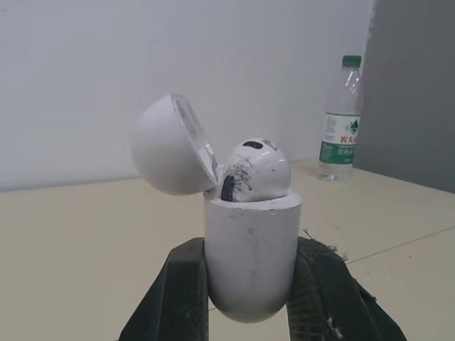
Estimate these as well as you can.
If a vertical crop line were drawn between the lid and the earbud at (256,170), which side, left or right, should you keep to retain the lid?
Left.

Reading the picture like a line of English text, which of the earbud at (256,170) or the lid would you reach first?
The lid.

